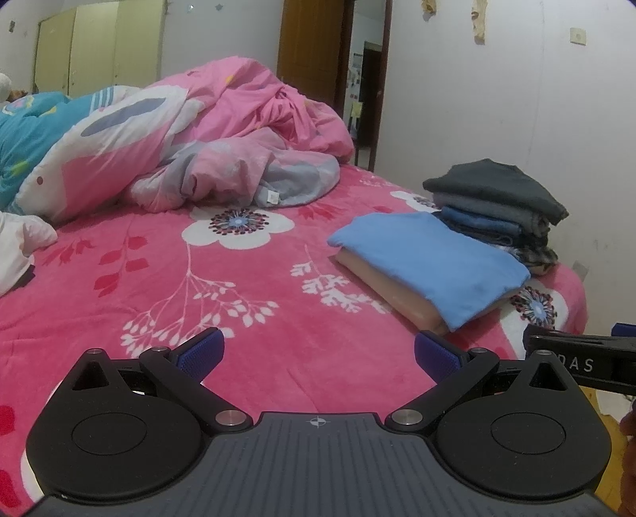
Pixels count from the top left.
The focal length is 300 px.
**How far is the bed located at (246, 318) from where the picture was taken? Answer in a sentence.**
The estimated depth of the bed located at (246, 318) from the camera is 14.3 inches.

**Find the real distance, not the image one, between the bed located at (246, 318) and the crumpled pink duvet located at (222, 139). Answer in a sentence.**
The crumpled pink duvet located at (222, 139) lies at a distance from the bed located at (246, 318) of about 18.4 inches.

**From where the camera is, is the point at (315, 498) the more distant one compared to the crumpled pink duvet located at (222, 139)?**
no

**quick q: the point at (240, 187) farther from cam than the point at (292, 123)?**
no

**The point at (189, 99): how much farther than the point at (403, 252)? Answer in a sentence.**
Compared with the point at (403, 252), the point at (189, 99) is farther from the lens by 10.5 inches.

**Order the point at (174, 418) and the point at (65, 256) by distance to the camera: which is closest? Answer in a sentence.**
Depth-wise, of the point at (174, 418) and the point at (65, 256), the nearer is the point at (174, 418).

